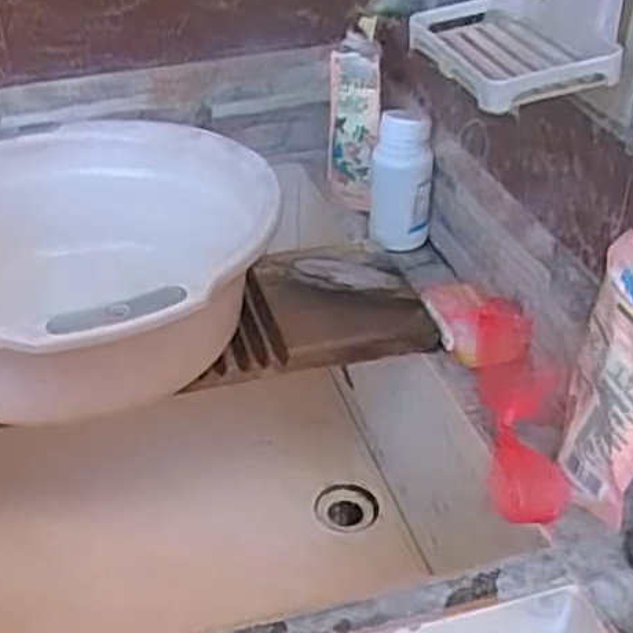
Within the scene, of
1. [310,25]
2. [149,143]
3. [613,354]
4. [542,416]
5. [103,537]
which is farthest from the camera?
[310,25]

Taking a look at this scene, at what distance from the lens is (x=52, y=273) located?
0.740m

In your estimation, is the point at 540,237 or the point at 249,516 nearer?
the point at 540,237

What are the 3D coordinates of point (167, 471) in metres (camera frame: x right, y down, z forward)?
(-0.149, 0.154, 0.833)

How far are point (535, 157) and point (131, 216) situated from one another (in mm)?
340

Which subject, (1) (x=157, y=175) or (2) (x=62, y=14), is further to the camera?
(2) (x=62, y=14)

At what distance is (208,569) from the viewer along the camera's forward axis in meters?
0.785

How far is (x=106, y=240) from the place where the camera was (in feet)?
2.426

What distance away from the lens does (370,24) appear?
2.073ft

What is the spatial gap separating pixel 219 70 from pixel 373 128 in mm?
197

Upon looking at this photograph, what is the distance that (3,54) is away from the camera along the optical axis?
32.78 inches

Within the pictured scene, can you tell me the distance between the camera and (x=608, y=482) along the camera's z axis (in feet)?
1.636

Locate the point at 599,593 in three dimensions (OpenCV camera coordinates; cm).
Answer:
(16.3, 16.0, 49.0)

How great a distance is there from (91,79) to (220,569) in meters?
0.509

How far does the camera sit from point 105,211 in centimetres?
73.7

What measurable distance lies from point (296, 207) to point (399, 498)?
13.34 inches

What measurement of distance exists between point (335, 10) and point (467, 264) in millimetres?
328

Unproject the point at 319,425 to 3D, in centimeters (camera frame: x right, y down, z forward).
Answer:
(0.3, 11.3, 86.9)

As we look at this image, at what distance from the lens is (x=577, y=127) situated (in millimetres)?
538

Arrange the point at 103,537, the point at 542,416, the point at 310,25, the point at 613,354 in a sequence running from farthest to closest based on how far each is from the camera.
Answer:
the point at 310,25 → the point at 103,537 → the point at 542,416 → the point at 613,354

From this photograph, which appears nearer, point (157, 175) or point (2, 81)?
point (157, 175)

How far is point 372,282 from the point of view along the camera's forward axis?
73.2cm

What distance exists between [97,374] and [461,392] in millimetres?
270
